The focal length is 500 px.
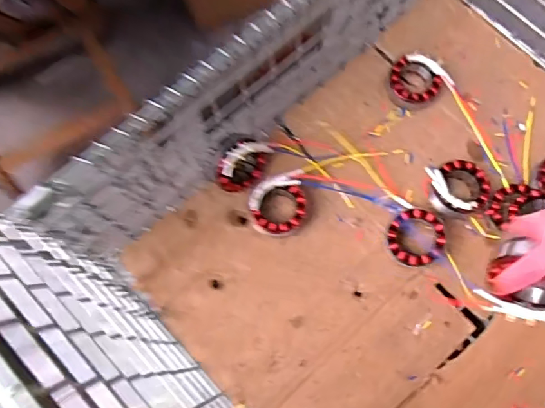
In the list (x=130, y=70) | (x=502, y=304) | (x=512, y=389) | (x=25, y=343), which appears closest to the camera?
(x=25, y=343)

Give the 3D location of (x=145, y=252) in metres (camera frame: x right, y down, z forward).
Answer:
(-0.185, 0.071, 0.733)

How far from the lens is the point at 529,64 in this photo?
834mm

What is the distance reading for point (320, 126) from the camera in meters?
0.800

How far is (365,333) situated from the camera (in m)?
0.714

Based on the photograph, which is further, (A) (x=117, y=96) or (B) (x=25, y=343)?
(A) (x=117, y=96)

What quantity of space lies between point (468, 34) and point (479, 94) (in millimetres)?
115

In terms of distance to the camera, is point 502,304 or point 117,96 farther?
point 117,96

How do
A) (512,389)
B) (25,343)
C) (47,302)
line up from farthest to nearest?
(512,389)
(47,302)
(25,343)

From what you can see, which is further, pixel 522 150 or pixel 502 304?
pixel 522 150

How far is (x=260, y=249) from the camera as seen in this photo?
75.9 centimetres

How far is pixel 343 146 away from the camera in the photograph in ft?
2.599

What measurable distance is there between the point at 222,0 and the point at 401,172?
0.489 metres

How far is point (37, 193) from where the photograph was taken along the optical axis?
52.8 centimetres

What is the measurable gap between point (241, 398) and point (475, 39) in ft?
2.262

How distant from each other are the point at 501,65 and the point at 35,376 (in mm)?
824

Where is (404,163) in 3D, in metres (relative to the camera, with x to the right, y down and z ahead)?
(0.209, -0.064, 0.792)

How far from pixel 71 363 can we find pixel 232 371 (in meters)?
0.397

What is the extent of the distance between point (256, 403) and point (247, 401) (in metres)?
0.013

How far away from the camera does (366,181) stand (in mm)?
770

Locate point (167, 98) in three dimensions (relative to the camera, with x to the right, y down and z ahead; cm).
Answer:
(-11.8, -11.9, 56.7)

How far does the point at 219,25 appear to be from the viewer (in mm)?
1025

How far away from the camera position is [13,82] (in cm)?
97.1
